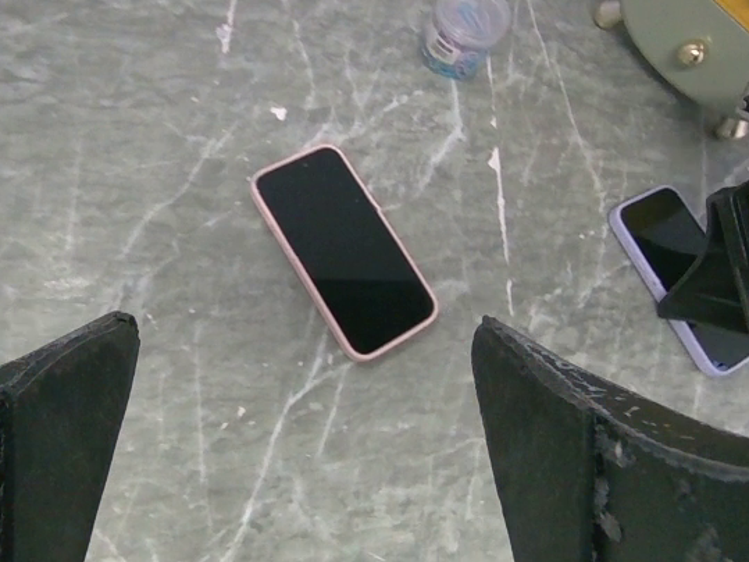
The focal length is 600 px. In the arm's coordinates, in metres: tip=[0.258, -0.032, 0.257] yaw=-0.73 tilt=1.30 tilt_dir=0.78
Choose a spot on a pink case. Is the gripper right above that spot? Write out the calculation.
Pink case: pixel (300, 271)
Spot straight below the gripper: (226, 435)
Error right in the image ≈ 0.041 m
Error up in the image ≈ 0.106 m
Image right, in the arm's axes = (cos(yaw), sin(yaw)) = (cos(-0.73), sin(-0.73)) = (0.745, -0.667)
Image up, in the arm's axes = (-sin(yaw), cos(yaw)) = (0.667, 0.745)
Move = error right · image right + error up · image up = 0.041 · (0.745, -0.667) + 0.106 · (0.667, 0.745) = (0.101, 0.052) m
New position = tip + move = (0.258, -0.032) + (0.101, 0.052) = (0.359, 0.020) m
Length of the move = √(0.101² + 0.052²) = 0.114 m
Lined up (within 0.02 m)? 0.114 ≥ 0.02, so no
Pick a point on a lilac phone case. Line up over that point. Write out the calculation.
Lilac phone case: pixel (624, 237)
Spot straight below the gripper: (226, 435)
Error right in the image ≈ 0.307 m
Error up in the image ≈ 0.164 m
Image right, in the arm's axes = (cos(yaw), sin(yaw)) = (cos(-0.73), sin(-0.73)) = (0.745, -0.667)
Image up, in the arm's axes = (-sin(yaw), cos(yaw)) = (0.667, 0.745)
Move = error right · image right + error up · image up = 0.307 · (0.745, -0.667) + 0.164 · (0.667, 0.745) = (0.338, -0.083) m
New position = tip + move = (0.258, -0.032) + (0.338, -0.083) = (0.596, -0.115) m
Length of the move = √(0.338² + (-0.083)²) = 0.348 m
Lined up to begin with (within 0.02 m)? 0.348 ≥ 0.02, so no
